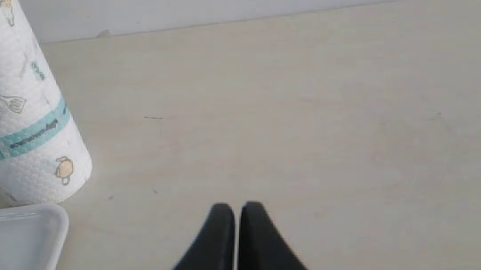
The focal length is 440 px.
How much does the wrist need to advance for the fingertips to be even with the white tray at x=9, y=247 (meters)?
about 0.203 m
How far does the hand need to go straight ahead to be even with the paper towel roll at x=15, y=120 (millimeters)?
about 219 mm
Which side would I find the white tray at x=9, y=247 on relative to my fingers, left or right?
left
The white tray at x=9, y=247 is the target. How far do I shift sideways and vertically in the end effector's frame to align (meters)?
left 0.187 m and down 0.155 m
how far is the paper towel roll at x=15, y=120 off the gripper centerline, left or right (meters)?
left 0.171 m
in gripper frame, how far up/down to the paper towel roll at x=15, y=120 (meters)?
down 0.049 m
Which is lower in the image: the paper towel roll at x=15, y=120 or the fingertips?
the fingertips
